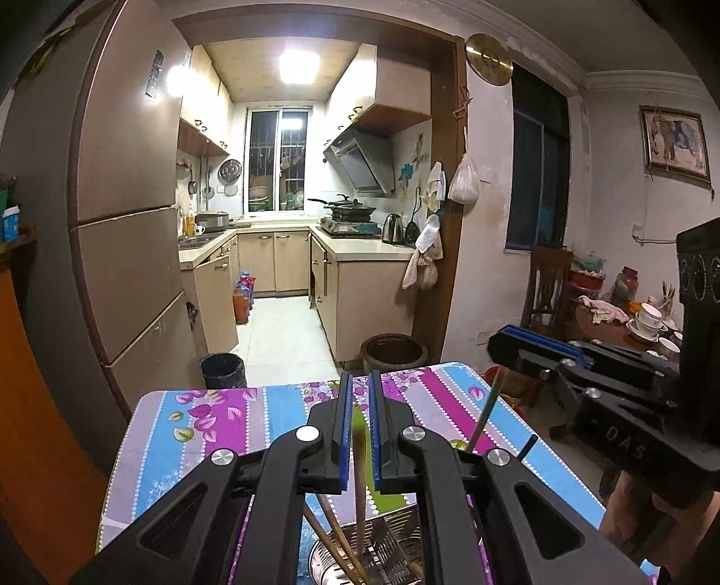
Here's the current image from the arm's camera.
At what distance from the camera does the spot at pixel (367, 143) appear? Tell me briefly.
Around 1.82 meters.
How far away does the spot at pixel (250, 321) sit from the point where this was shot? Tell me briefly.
About 2.42 meters from the camera.
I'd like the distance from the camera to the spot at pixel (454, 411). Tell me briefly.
About 0.50 meters.
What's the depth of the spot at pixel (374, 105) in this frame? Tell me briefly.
1.25 meters.
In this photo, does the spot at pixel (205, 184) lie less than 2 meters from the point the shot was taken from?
No
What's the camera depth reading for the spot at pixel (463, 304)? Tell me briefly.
Roughly 1.50 meters.
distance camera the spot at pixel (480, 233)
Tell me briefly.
1.36 meters from the camera.
